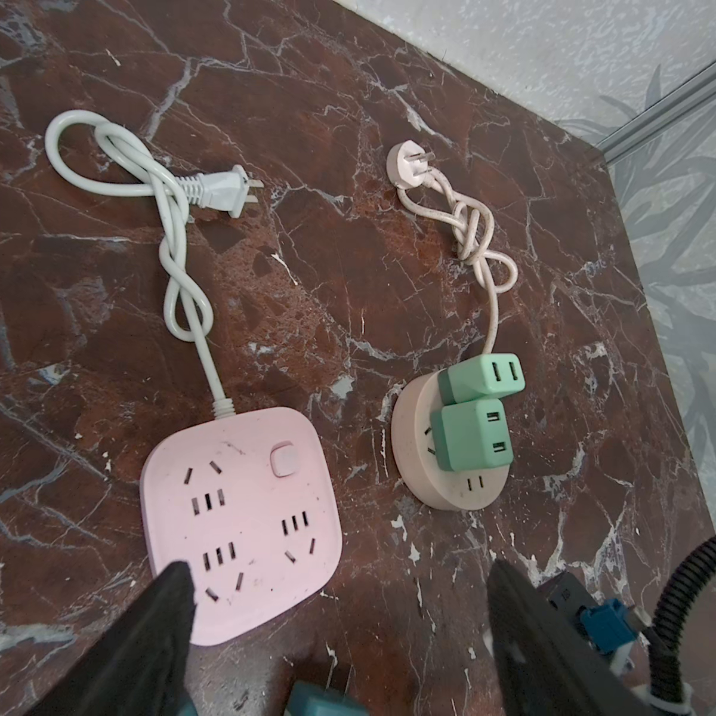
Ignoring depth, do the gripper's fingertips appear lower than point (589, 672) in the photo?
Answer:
No.
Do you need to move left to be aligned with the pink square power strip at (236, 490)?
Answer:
Yes.
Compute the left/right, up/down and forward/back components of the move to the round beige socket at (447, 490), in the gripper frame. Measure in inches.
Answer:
You'd move 3.0 in right, 4.7 in down and 6.0 in forward.
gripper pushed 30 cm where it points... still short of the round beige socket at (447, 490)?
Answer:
No.
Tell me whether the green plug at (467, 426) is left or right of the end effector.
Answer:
Right.
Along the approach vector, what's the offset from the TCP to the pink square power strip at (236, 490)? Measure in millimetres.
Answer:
About 98 mm, forward only.
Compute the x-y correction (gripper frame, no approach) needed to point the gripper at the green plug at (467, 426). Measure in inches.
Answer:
The sideways and vertical offset from the gripper's axis to the green plug at (467, 426) is 3.3 in right and 2.7 in down.
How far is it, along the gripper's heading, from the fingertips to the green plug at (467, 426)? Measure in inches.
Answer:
It's 6.0 in.
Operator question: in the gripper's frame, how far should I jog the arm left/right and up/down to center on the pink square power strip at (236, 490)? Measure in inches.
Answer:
Shift 2.1 in left and 2.6 in down.
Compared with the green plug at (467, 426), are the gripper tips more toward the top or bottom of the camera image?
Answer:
The gripper tips are closer to the bottom edge than the green plug at (467, 426).
